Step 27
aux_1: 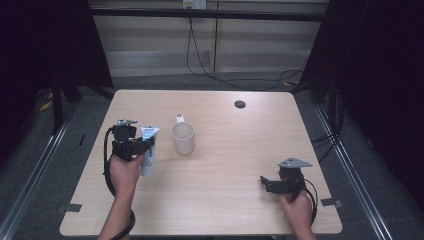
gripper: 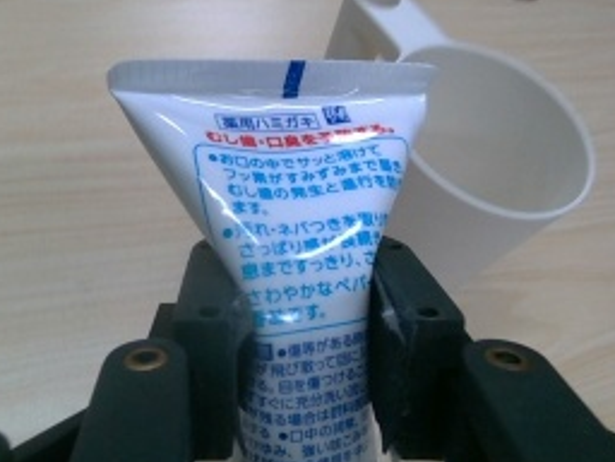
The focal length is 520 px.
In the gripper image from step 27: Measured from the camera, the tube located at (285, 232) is 8.7 cm away.
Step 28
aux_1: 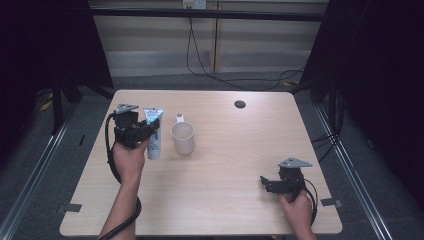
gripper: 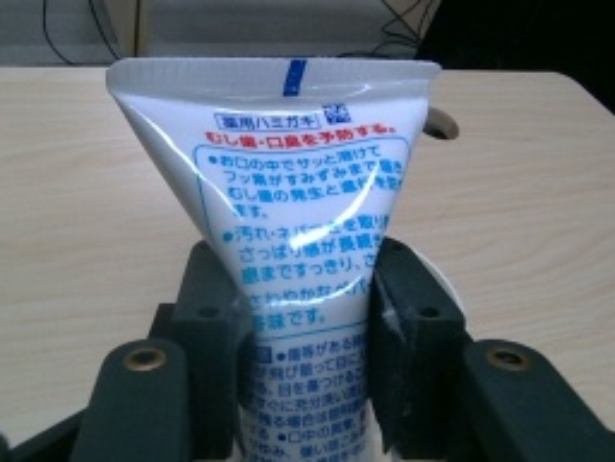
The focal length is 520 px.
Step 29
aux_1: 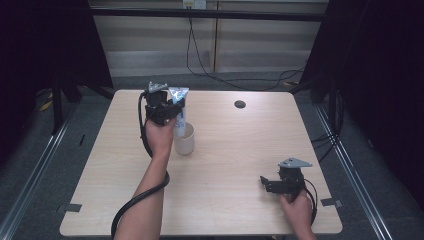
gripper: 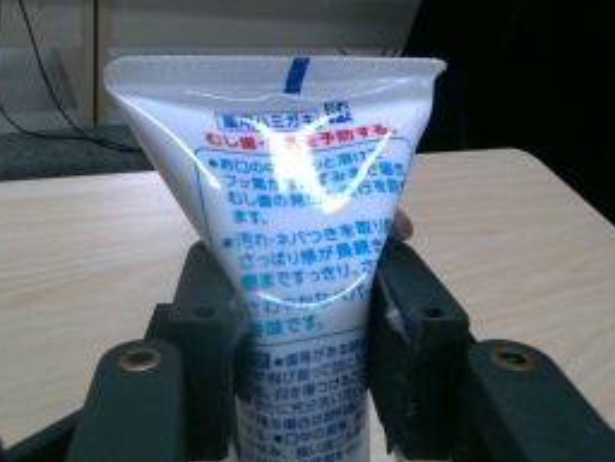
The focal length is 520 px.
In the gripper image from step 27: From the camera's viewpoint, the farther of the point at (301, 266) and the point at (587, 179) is the point at (587, 179).
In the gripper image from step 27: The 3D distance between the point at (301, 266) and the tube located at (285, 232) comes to 0.6 cm.
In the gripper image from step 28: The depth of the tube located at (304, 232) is 8.8 cm.
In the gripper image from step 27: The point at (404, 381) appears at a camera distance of 7.9 cm.
